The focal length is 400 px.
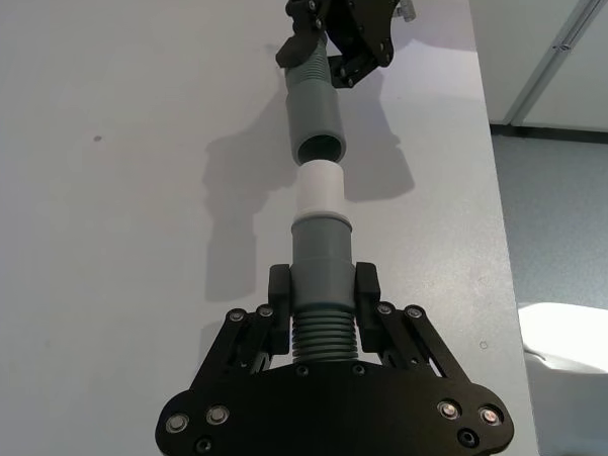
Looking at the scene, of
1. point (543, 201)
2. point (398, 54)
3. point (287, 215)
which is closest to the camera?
point (287, 215)

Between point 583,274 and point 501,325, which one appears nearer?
point 501,325

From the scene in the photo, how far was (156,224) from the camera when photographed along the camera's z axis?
0.264 m

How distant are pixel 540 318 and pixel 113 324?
34.25 inches

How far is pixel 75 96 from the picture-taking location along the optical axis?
32.1 cm

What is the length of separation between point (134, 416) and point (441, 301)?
189 mm

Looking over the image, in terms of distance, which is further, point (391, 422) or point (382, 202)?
point (382, 202)

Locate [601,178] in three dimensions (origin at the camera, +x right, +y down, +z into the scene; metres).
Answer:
(1.165, -0.194, 1.534)

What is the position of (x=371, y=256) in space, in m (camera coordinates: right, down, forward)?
(0.047, 0.019, 0.274)

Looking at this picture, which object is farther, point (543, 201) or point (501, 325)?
point (543, 201)

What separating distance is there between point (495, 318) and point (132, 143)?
0.286m

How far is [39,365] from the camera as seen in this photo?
200 millimetres

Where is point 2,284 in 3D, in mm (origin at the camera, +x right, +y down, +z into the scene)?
(-168, 32, 221)

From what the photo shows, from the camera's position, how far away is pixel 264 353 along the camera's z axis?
14.7 centimetres

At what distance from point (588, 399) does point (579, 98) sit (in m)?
1.169

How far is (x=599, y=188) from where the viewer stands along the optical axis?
1498mm

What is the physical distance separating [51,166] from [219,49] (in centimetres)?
20.3

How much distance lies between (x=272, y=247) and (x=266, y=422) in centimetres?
17.1

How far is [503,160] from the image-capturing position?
1.501 meters

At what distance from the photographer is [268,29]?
42.6 cm

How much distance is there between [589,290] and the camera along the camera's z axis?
3.938 feet

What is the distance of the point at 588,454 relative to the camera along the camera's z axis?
0.664 m

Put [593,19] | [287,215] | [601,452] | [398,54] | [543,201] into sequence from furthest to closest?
[543,201] → [593,19] → [601,452] → [398,54] → [287,215]
